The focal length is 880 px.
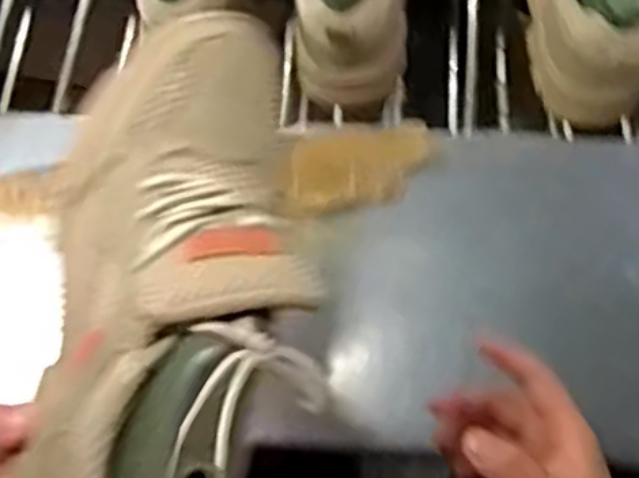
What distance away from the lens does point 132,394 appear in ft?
1.27

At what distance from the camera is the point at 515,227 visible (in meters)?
0.67

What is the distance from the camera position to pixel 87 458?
0.39 metres

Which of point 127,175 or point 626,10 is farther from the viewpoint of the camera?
point 626,10

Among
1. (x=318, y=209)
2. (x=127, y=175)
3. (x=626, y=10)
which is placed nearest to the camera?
(x=127, y=175)

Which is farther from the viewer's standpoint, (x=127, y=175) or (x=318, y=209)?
(x=318, y=209)

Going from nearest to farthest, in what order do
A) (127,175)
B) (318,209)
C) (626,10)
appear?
(127,175) → (626,10) → (318,209)

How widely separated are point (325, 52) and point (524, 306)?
0.24 metres

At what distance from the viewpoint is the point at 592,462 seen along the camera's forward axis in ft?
1.50

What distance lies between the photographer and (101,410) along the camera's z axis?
39.4 centimetres

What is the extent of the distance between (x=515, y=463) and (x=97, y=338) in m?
0.21

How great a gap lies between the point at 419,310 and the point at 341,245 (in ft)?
0.25

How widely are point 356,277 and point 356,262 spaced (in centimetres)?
1.1

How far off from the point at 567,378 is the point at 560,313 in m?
0.05

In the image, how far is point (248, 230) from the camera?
1.318 ft

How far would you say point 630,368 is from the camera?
637 mm

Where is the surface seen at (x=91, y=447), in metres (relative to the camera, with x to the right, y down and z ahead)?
(-0.095, 0.087, 0.392)

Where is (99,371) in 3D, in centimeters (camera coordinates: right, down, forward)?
(-9.6, 5.7, 40.4)

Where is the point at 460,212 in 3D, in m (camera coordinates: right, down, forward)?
(0.110, -0.021, 0.672)

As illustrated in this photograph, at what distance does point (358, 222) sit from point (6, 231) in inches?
10.72

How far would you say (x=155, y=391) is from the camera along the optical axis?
15.12 inches

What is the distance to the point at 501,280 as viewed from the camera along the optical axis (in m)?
0.67
